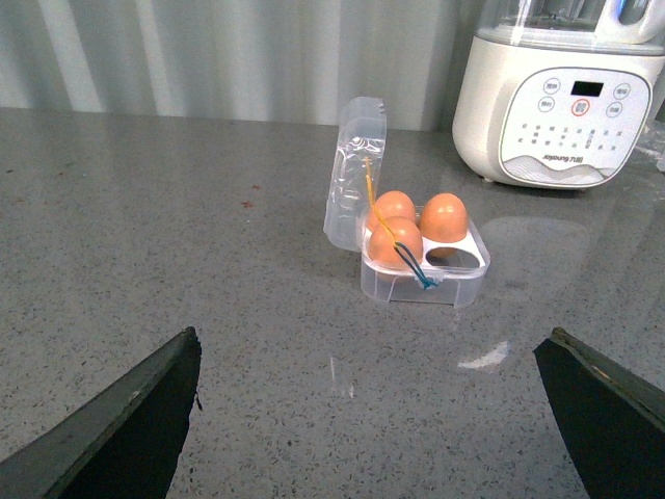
ok so the point at (109, 186) and the point at (65, 235), which one is further away from the camera in this shot point at (109, 186)
ok so the point at (94, 451) and the point at (87, 179), which one is further away from the camera in this shot point at (87, 179)
ok so the point at (585, 141) and the point at (205, 295), which one is further away from the camera in this shot point at (585, 141)
